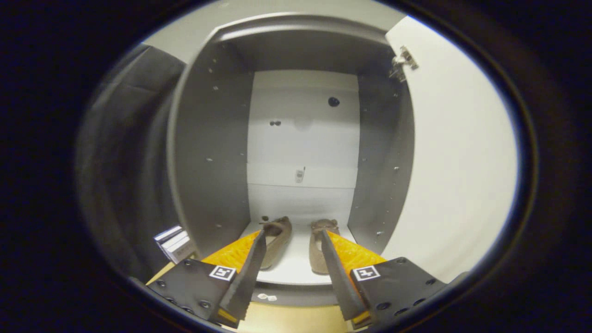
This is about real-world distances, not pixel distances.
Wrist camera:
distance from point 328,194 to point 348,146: 178 mm.
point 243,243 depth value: 111 mm.
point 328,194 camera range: 458 mm.
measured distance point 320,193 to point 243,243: 366 mm.
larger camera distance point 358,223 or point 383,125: Point 358,223.
